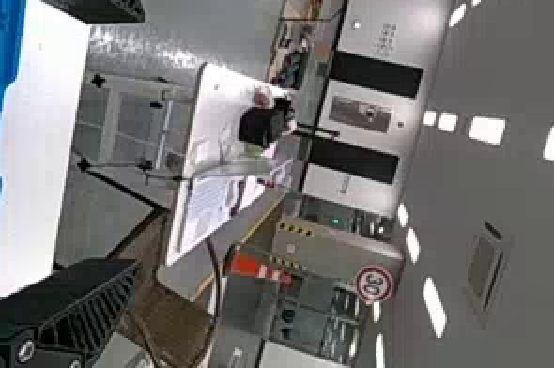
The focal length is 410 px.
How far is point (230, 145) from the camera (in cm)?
147.5
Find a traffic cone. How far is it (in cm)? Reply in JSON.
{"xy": [246, 267], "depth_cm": 488.8}
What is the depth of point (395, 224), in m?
8.938
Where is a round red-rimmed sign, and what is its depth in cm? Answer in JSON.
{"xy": [374, 278], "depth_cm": 502.9}
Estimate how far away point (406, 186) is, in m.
8.931
